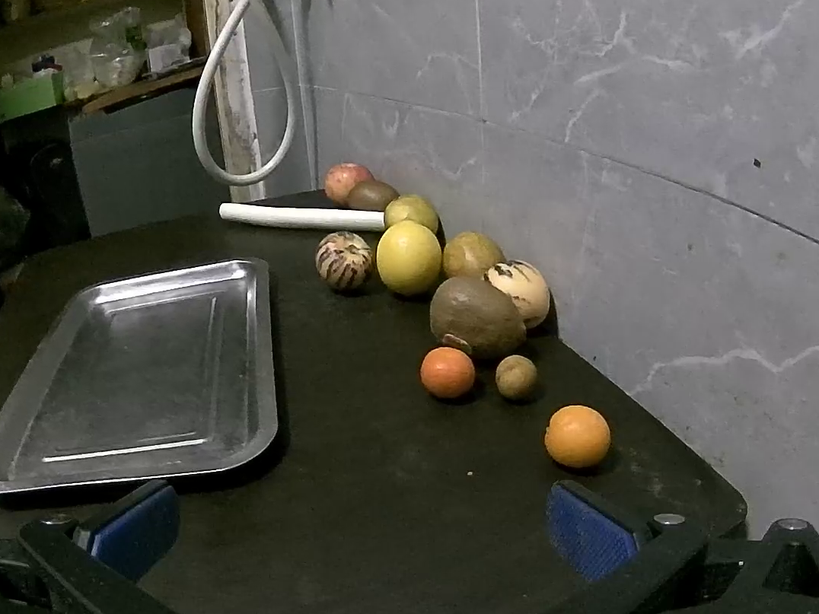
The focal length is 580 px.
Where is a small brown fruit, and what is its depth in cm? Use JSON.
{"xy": [514, 376], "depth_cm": 34.1}
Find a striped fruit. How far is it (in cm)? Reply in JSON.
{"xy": [343, 260], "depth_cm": 47.2}
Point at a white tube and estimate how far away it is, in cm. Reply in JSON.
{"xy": [300, 217], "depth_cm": 63.4}
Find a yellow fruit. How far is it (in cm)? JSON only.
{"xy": [408, 256], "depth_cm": 45.5}
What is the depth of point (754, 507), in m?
0.258
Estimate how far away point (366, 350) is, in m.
0.418
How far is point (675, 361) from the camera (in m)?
0.306
